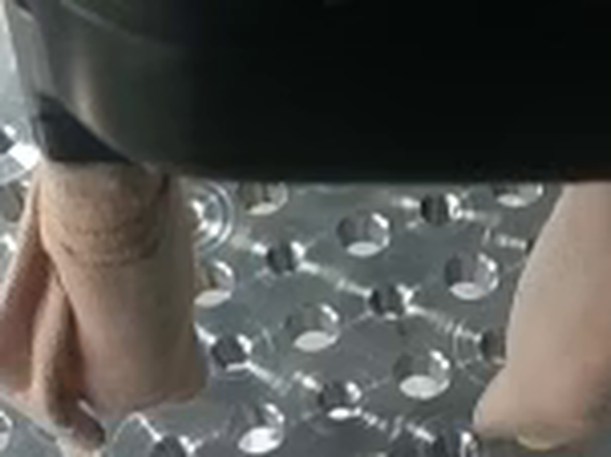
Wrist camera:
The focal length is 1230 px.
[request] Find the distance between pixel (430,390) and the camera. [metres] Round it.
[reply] Approximately 0.20 metres.
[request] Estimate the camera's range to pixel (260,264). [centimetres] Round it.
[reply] Approximately 21 centimetres.
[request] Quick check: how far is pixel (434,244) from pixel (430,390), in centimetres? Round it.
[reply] Approximately 3 centimetres.
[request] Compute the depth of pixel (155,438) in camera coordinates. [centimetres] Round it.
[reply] Approximately 20 centimetres.
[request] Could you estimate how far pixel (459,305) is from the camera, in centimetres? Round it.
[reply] Approximately 21 centimetres.
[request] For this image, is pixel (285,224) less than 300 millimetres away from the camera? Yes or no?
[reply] Yes.
